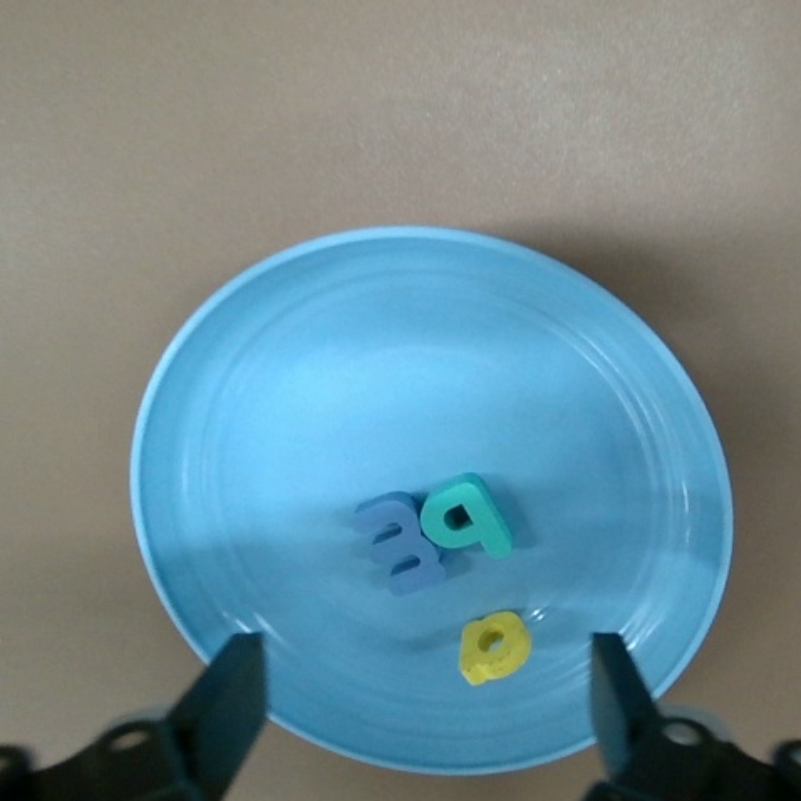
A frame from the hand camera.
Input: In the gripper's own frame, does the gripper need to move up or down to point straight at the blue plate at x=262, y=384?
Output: up
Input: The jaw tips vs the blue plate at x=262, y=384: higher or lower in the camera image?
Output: lower
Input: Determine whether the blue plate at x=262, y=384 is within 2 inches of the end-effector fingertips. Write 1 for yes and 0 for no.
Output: 0
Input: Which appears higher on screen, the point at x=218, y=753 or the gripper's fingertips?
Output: the gripper's fingertips
